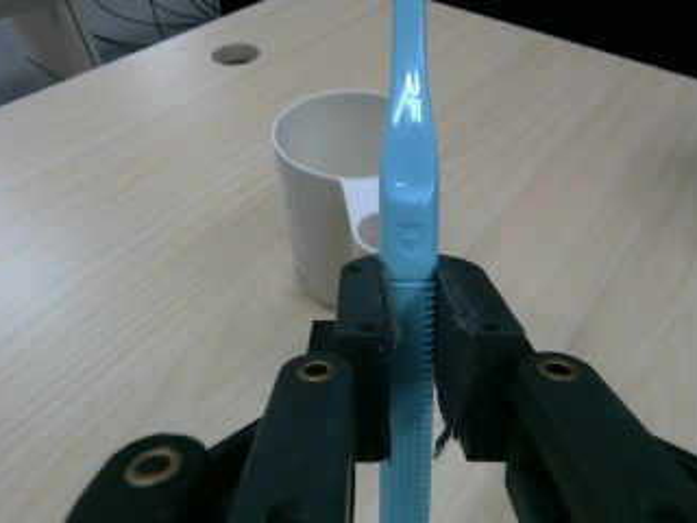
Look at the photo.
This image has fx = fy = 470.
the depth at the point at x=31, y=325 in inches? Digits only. 10.6
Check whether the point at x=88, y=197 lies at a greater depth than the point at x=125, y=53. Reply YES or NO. NO
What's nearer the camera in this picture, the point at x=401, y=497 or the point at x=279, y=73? point at x=401, y=497
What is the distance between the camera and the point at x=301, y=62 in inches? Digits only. 18.7
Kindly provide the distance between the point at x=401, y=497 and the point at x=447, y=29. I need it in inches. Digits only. 20.9
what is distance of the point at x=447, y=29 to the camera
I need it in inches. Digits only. 20.5
